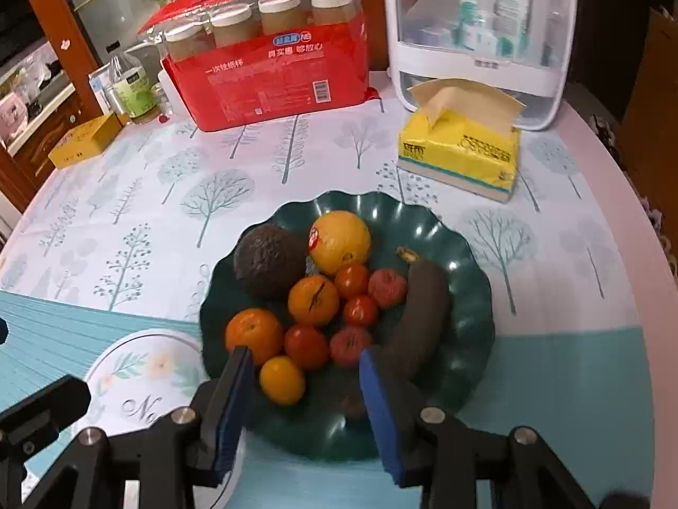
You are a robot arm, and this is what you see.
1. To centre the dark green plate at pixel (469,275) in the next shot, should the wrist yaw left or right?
right
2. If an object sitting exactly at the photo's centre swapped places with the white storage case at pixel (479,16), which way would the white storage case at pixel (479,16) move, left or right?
left
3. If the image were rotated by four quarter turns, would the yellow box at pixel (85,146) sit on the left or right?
left
